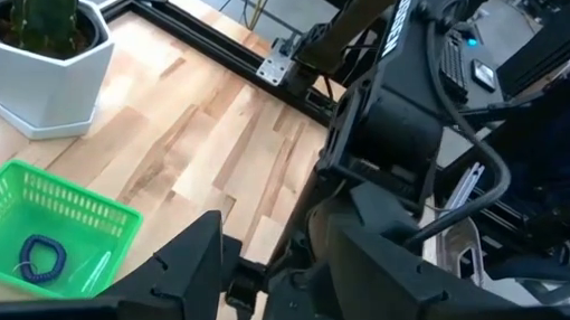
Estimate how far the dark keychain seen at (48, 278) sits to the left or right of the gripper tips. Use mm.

left 216 mm

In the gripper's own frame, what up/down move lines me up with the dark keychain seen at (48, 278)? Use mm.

down 181 mm

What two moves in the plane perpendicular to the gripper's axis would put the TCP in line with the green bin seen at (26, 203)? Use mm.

left 262 mm, then down 124 mm

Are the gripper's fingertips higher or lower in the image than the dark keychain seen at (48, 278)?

higher

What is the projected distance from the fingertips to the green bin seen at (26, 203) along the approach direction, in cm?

27.2 cm

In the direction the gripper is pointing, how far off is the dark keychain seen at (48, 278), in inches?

8.4 in

